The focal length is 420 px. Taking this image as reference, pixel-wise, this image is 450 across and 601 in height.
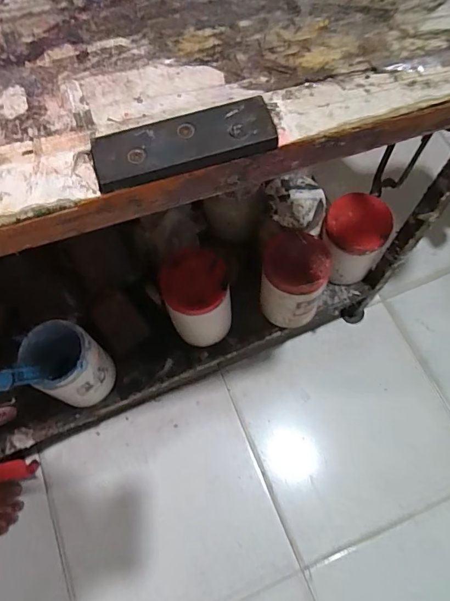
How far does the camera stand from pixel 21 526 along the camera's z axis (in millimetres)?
790

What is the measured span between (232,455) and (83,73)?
76.6 centimetres

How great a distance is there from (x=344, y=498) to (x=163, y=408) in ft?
1.29

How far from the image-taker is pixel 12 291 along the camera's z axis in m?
0.69

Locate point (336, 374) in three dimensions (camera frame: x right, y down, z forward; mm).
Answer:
(234, 155, 870)

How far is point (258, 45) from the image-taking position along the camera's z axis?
0.20 metres

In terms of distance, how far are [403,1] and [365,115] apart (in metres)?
0.07

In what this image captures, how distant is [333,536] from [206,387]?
14.37 inches

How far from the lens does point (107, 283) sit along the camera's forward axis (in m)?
0.70

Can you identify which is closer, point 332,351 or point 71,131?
point 71,131

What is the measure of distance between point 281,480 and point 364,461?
0.546 feet

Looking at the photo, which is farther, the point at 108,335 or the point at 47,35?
the point at 108,335

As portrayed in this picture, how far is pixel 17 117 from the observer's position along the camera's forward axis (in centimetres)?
18.5

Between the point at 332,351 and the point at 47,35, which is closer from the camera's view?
the point at 47,35

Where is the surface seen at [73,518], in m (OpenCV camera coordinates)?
(-0.285, 0.410, 0.784)

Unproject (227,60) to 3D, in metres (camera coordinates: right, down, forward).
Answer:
(0.001, -0.112, 0.194)

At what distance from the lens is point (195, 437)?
2.771 feet

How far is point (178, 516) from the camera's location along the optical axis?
0.78m

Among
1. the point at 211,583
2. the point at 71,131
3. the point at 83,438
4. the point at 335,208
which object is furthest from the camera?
the point at 83,438

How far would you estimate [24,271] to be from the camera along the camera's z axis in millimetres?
674

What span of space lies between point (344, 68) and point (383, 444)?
31.05 inches

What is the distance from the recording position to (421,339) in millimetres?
920

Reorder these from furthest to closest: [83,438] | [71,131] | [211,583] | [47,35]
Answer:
[83,438], [211,583], [47,35], [71,131]
